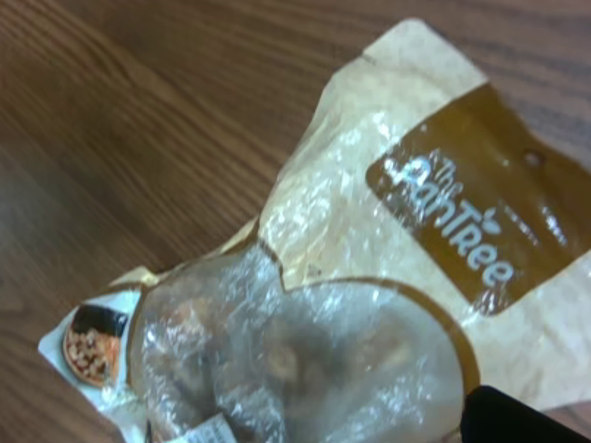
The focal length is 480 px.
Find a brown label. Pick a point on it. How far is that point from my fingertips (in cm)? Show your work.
Where the fingertips would meet: pixel (233, 408), depth ≈ 9.5 cm
Brown label: pixel (505, 209), depth ≈ 16.4 cm
Forward = object depth − fingertip depth = 16.4 − 9.5 = 6.9 cm
Right of the fingertips ≈ 9.4 cm
Down from the fingertips ≈ -4.3 cm
Total distance = √(forward² + right² + down²) = √(6.9² + 9.4² + (-4.3)²) = 12.4 cm
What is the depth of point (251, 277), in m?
0.20
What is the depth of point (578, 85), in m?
0.18
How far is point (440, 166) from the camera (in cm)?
17.3
